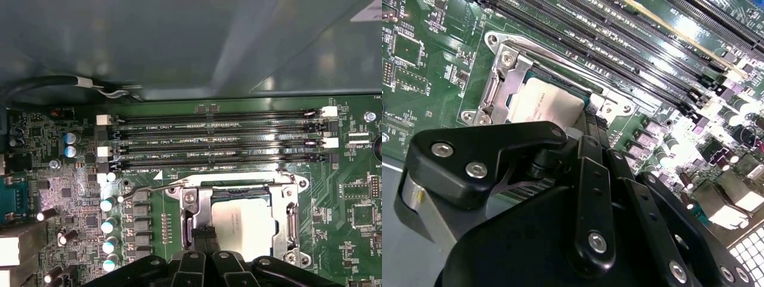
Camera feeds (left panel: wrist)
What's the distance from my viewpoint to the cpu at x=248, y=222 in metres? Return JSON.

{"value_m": 0.162}

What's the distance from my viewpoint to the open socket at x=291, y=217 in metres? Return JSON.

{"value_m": 0.164}

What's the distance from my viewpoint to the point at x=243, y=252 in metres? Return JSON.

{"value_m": 0.162}

